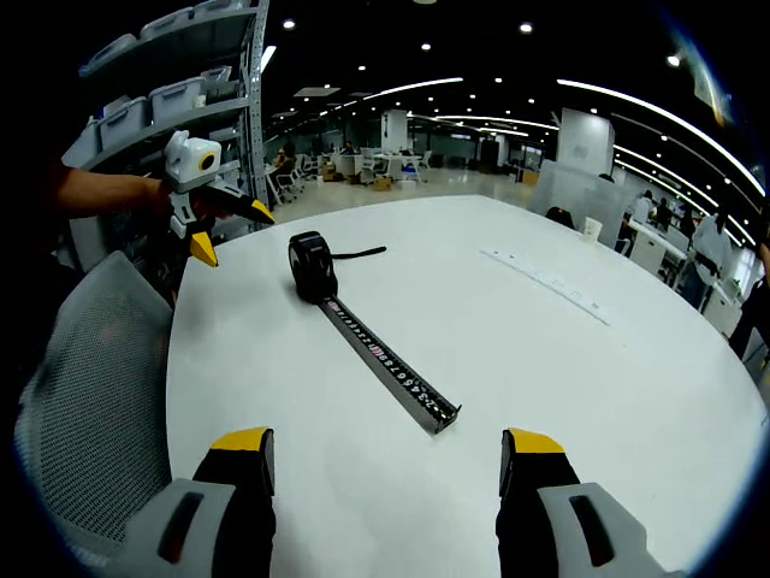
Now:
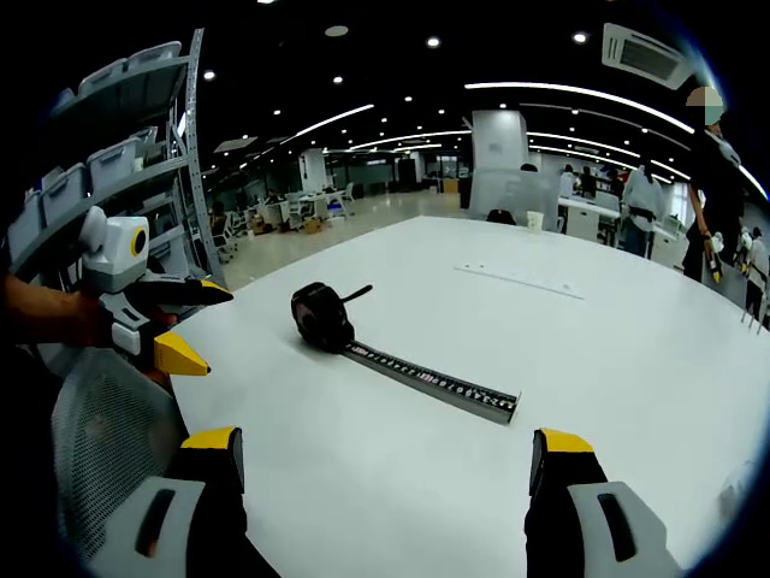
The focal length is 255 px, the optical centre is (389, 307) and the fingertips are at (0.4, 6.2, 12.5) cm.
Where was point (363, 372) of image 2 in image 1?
[327, 327]
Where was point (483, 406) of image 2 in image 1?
[415, 402]
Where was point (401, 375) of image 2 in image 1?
[356, 340]
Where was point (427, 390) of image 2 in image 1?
[371, 364]
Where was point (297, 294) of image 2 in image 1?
[293, 238]
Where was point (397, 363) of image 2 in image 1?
[359, 327]
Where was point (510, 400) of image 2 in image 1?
[447, 409]
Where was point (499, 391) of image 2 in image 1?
[441, 395]
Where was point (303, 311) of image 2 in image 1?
[294, 255]
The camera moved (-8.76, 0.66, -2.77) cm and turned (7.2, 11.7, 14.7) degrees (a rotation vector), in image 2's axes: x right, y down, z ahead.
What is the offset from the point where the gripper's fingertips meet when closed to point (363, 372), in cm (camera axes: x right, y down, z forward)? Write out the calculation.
In image 1: (327, 327)
Lens distortion: small
Corrected for the turn = (327, 327) rotated by (-7.2, -11.7, -14.7) degrees = (279, 386)
Disparity in x = 279 − 363 = -84 px
Pixels from centre = 279 − 389 = -110 px
Depth = (focal length × move right − pixels from centre × move ahead) ÷ disparity = (255 × (-8.76) − (-110) × (-2.77)) ÷ (-84) = (-2233.8 − 304.7) ÷ (-84) = -2538.5 ÷ (-84) = 30.2 cm
Right of the camera ≈ -3.1 cm
Down from the camera ≈ 8.0 cm
Offset = (right, down, depth) − fingertips = (-3.1, 8.0, 30.2) − (0.4, 6.2, 12.5) = (-3.5, 1.8, 17.7) cm
If I closed now, would that point be between the fingertips? no
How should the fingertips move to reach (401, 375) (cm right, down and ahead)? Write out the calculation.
In image 1: (356, 340)
Lens distortion: small
Corrected for the turn = (356, 340) rotated by (-7.2, -11.7, -14.7) degrees = (314, 390)
Disparity in x = 314 − 401 = -87 px
Pixels from centre = 314 − 389 = -75 px
Depth = (focal length × move right − pixels from centre × move ahead) ÷ disparity = (255 × (-8.76) − (-75) × (-2.77)) ÷ (-87) = (-2233.8 − 207.75) ÷ (-87) = -2441.55 ÷ (-87) = 28.1 cm
Right of the camera = (x − centre x) × depth ÷ focal length = (401 − 389) × 28.1 ÷ 255 = 1.3 cm
Down from the camera = (y − centre y) × depth ÷ focal length = (375 − 307) × 28.1 ÷ 255 = 7.5 cm
Offset = (right, down, depth) − fingertips = (1.3, 7.5, 28.1) − (0.4, 6.2, 12.5) = (0.9, 1.3, 15.6) cm
If I closed now, would that point be between the fingertips? no
